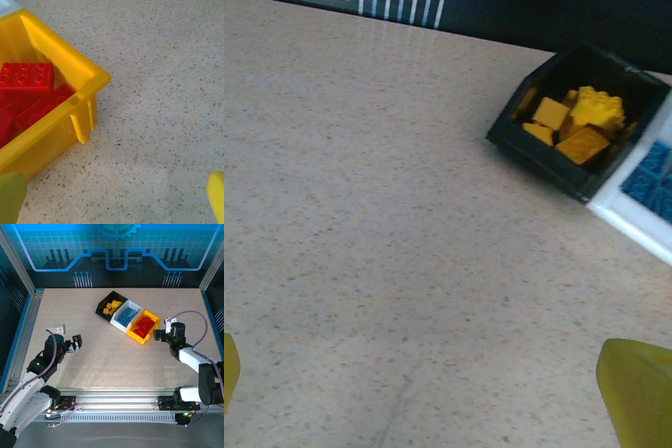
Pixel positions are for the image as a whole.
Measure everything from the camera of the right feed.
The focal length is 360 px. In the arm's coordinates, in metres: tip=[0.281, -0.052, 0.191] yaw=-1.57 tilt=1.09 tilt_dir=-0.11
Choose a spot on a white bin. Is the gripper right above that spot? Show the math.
White bin: at (656, 232)
Spot straight below the gripper: (362, 428)
Error right in the image ≈ 0.250 m
Error up in the image ≈ 0.158 m
Image right, in the arm's axes = (cos(yaw), sin(yaw)) = (cos(-1.57), sin(-1.57)) = (0.001, -1.000)
Image up, in the arm's axes = (-sin(yaw), cos(yaw)) = (1.000, 0.001)
Move = error right · image right + error up · image up = 0.250 · (0.001, -1.000) + 0.158 · (1.000, 0.001) = (0.158, -0.250) m
Goal = tip + move = (0.281, -0.052) + (0.158, -0.250) = (0.439, -0.302) m
Length of the move = √(0.158² + (-0.250)²) = 0.296 m
Lined up (within 0.02 m)? 0.296 ≥ 0.02, so no
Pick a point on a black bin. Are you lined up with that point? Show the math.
Black bin: at (577, 176)
Spot straight below the gripper: (362, 428)
Error right in the image ≈ 0.184 m
Error up in the image ≈ 0.212 m
Image right, in the arm's axes = (cos(yaw), sin(yaw)) = (cos(-1.57), sin(-1.57)) = (0.001, -1.000)
Image up, in the arm's axes = (-sin(yaw), cos(yaw)) = (1.000, 0.001)
Move = error right · image right + error up · image up = 0.184 · (0.001, -1.000) + 0.212 · (1.000, 0.001) = (0.212, -0.184) m
Goal = tip + move = (0.281, -0.052) + (0.212, -0.184) = (0.493, -0.236) m
Length of the move = √(0.212² + (-0.184)²) = 0.281 m
Lined up (within 0.02 m)? 0.281 ≥ 0.02, so no
